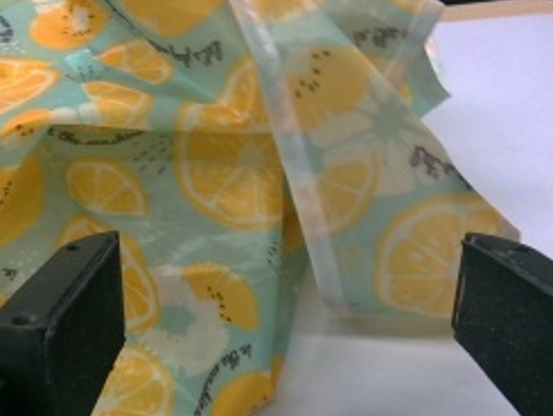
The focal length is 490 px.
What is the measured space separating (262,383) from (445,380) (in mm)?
67

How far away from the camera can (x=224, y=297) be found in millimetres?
183

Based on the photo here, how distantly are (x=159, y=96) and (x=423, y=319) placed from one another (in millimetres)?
136

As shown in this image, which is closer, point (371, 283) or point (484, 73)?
point (371, 283)

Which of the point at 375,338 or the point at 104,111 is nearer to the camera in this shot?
the point at 104,111

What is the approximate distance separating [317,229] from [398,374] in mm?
67

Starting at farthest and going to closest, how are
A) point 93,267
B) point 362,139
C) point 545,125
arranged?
point 545,125 → point 362,139 → point 93,267

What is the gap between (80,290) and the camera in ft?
0.247

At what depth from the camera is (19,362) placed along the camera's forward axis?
6.4 cm

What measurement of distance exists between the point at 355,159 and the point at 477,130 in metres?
0.166

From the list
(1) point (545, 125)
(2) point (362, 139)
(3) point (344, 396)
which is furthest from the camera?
(1) point (545, 125)

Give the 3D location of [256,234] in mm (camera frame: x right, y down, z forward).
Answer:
(-8, 10, 183)

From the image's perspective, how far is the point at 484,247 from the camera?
0.310 ft

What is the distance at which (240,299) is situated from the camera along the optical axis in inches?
7.17

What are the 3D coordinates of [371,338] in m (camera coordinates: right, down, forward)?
(0.038, 0.053, 0.201)

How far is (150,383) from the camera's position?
0.182 meters

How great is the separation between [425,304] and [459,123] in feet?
0.534

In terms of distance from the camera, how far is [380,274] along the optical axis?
17.7 centimetres

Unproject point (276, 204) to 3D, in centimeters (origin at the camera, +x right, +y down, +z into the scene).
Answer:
(0.0, -0.1, 18.5)

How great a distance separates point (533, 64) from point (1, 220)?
338 millimetres

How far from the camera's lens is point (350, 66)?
155mm

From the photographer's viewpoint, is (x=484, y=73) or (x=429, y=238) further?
(x=484, y=73)

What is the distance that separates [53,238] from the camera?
0.182m
